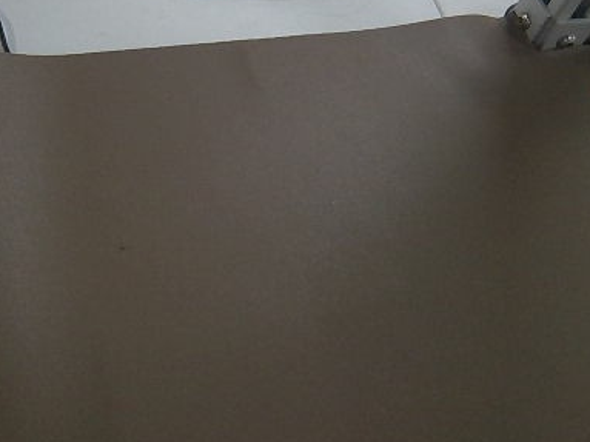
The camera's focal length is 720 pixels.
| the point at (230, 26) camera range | 53.8 centimetres. |
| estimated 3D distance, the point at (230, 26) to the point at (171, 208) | 25.5 centimetres. |
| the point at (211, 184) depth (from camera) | 33.8 centimetres. |
